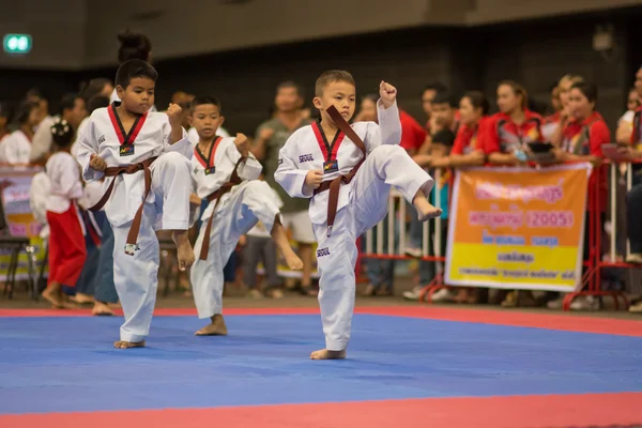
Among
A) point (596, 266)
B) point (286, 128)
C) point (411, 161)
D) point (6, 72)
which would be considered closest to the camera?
point (411, 161)

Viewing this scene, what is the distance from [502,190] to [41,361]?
5769mm

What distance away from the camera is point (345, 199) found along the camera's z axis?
5.98 meters

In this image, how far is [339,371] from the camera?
17.5 ft

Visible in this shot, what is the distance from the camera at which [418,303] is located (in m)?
11.0

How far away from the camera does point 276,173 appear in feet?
20.2

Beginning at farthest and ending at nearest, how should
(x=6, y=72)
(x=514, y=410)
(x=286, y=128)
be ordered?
1. (x=6, y=72)
2. (x=286, y=128)
3. (x=514, y=410)

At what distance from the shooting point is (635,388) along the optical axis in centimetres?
485

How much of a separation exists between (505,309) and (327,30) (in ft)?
28.7

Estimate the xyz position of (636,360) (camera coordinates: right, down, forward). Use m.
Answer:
(1.67, 0.77, 5.98)

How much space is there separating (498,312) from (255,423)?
5.99 metres

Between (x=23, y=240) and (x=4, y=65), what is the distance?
530 inches

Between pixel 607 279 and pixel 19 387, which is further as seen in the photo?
pixel 607 279

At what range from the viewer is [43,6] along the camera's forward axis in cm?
2364

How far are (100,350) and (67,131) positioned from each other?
13.5ft

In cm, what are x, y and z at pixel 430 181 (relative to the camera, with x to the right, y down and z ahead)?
(53, -16, 543)

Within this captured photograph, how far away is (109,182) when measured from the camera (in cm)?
673

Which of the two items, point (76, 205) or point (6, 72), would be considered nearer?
point (76, 205)

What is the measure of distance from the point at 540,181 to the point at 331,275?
15.3 ft

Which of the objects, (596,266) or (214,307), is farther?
(596,266)

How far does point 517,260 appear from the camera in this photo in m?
10.3

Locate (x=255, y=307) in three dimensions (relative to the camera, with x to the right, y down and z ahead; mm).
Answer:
(-609, 866, 10422)

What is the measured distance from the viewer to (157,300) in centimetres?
1145
